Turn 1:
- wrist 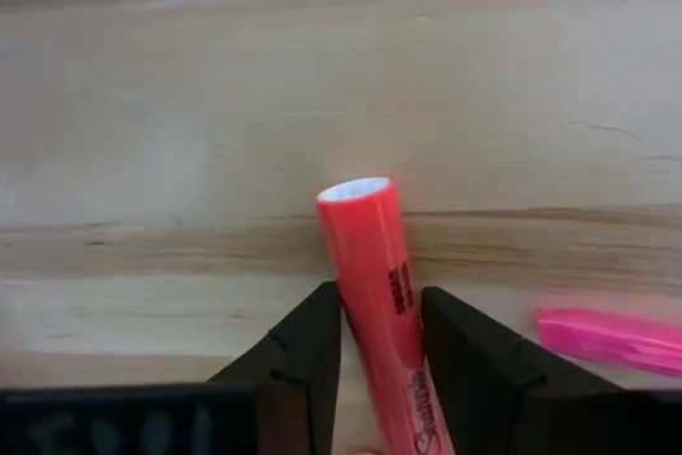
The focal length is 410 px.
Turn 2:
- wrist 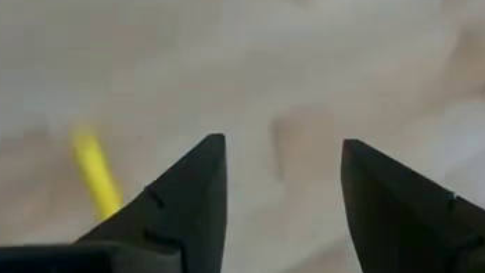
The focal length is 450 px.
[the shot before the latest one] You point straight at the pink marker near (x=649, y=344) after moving 2.3 inches to the right and 0.1 inches down.
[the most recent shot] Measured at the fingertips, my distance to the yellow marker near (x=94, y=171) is 4.1 inches.
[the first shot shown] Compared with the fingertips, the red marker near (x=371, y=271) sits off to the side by 0.2 inches to the left.
